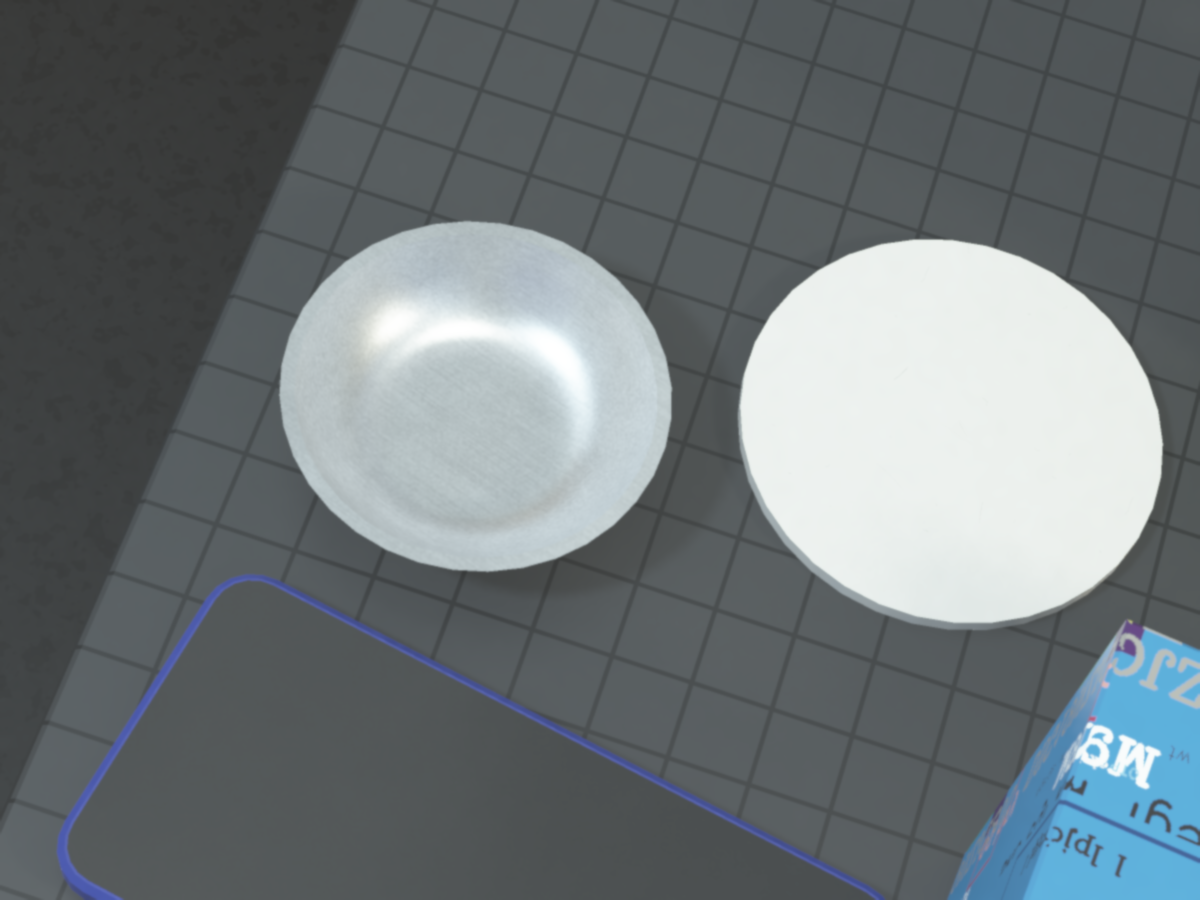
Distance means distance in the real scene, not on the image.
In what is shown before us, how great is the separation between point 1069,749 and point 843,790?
11.8cm

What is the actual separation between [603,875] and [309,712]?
2.63 inches

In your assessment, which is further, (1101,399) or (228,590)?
(1101,399)

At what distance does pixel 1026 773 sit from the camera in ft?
1.705

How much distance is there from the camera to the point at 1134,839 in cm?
44.6

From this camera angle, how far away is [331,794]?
1.834 ft

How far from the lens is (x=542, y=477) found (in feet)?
1.963

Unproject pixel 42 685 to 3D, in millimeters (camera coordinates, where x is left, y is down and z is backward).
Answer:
(236, 100, -1203)

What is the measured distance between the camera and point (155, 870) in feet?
1.800

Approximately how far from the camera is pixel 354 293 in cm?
59.8

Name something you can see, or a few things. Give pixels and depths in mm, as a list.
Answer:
- coaster (949,434): 612 mm

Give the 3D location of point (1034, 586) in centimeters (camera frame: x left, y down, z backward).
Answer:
(-9.1, 2.9, -59.9)

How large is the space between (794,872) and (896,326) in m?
0.129

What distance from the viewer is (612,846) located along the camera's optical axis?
22.04 inches

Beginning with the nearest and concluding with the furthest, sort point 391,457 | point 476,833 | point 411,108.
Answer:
point 476,833 → point 391,457 → point 411,108

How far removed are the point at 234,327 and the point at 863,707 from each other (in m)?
0.157

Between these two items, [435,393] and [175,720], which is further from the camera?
[435,393]

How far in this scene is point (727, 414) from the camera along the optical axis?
0.614 meters
